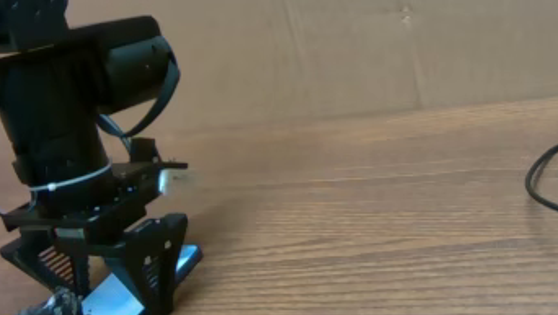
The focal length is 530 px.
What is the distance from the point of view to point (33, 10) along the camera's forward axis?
36.0cm

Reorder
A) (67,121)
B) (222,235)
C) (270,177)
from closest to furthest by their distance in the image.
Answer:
(67,121), (222,235), (270,177)

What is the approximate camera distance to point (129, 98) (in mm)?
423

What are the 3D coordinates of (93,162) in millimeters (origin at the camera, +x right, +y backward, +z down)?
(-133, -411, 3)

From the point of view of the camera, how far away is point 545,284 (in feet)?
1.078

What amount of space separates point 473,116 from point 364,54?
0.503 ft

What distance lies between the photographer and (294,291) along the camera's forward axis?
0.410 meters

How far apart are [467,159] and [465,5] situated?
180 mm

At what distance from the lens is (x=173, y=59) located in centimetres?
44.4

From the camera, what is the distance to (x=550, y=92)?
1.834ft

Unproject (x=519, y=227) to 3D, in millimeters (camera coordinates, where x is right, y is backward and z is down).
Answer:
(184, -386, 54)

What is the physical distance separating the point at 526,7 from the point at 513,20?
0.76 inches

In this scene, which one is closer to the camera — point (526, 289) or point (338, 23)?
point (526, 289)

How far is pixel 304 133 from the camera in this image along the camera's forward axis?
681mm

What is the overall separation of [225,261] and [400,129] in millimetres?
257

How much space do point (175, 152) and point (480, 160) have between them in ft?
1.392

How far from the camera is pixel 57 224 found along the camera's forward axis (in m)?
0.405

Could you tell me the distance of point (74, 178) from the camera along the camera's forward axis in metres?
0.405

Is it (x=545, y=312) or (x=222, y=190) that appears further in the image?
(x=222, y=190)

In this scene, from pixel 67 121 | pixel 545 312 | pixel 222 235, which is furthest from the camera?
pixel 222 235

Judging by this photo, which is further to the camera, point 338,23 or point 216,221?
point 338,23

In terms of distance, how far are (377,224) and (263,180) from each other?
17.8 centimetres

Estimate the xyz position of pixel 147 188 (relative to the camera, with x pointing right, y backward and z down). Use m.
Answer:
(-0.098, -0.424, 0.023)
